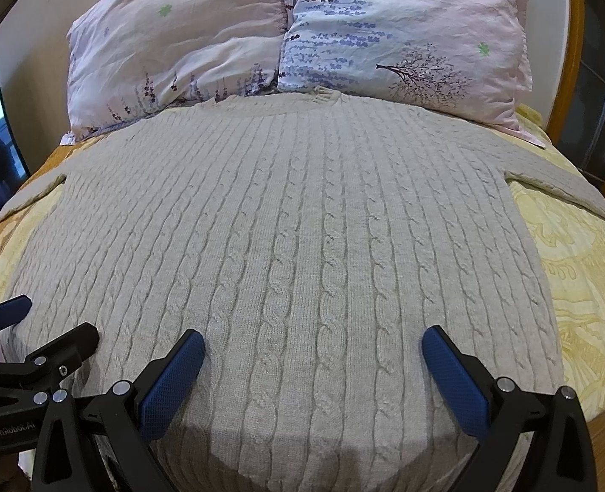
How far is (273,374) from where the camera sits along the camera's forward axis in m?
0.100

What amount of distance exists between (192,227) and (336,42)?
1.093ft

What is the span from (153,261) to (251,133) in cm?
18.0

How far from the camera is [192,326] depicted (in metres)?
0.115

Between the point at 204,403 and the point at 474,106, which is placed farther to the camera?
the point at 474,106

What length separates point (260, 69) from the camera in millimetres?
351

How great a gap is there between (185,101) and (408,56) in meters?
0.374

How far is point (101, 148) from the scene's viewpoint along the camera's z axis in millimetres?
304

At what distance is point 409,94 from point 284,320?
0.370 m

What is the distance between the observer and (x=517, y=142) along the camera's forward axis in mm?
290

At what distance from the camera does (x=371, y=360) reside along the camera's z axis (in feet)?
0.334

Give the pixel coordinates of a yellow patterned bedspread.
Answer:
(591, 278)

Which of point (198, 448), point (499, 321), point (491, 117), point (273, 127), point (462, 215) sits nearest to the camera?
point (198, 448)

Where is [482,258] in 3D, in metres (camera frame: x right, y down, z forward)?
(0.111, 0.007, 0.134)

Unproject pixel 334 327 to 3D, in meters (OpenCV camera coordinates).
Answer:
(0.014, 0.037, 0.113)

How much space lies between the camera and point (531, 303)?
11.0 centimetres

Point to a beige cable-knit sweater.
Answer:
[298,244]

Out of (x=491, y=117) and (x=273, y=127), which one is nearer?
(x=273, y=127)

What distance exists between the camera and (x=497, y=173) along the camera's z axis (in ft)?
0.612
